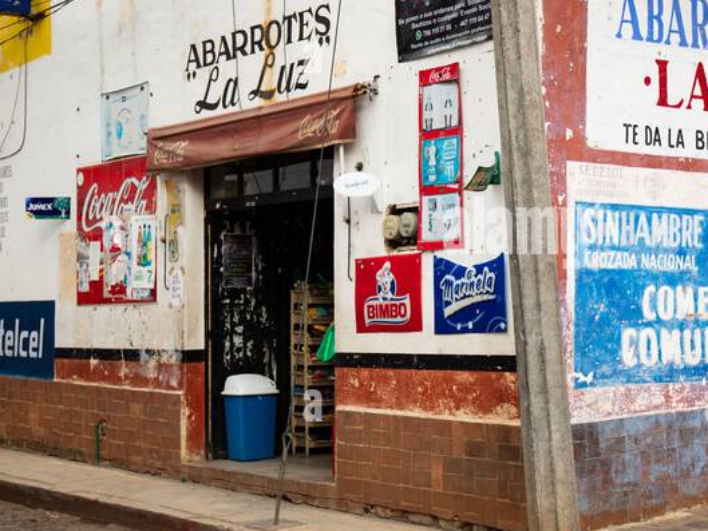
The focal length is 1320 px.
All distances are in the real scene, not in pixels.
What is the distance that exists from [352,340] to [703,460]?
2.94m

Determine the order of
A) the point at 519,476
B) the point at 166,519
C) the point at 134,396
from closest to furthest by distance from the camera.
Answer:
the point at 519,476
the point at 166,519
the point at 134,396

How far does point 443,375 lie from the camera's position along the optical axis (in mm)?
9671

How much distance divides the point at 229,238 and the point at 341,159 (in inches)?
96.0

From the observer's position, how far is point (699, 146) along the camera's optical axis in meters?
9.79

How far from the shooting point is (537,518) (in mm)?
7929

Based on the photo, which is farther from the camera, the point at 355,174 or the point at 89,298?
the point at 89,298

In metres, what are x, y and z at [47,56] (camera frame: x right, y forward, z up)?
(-3.44, 15.56, 2.36)

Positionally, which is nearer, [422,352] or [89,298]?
[422,352]

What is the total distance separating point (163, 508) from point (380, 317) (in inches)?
97.3

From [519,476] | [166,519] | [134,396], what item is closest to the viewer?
[519,476]

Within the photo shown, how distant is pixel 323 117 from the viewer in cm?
1072

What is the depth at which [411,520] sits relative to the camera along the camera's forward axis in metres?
9.93

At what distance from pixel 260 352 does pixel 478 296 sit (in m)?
4.16

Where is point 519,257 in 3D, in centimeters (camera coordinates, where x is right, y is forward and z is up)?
(100, 791, 5)

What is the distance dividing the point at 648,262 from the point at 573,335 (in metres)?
0.92

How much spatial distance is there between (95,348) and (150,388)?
1.27 m

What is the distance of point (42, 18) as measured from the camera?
1575cm

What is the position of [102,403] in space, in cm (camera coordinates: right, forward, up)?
(-261, 1422, -145)

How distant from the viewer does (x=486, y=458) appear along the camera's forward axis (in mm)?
9215

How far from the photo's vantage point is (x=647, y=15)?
9610 millimetres

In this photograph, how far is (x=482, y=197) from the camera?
30.7ft

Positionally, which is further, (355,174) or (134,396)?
(134,396)
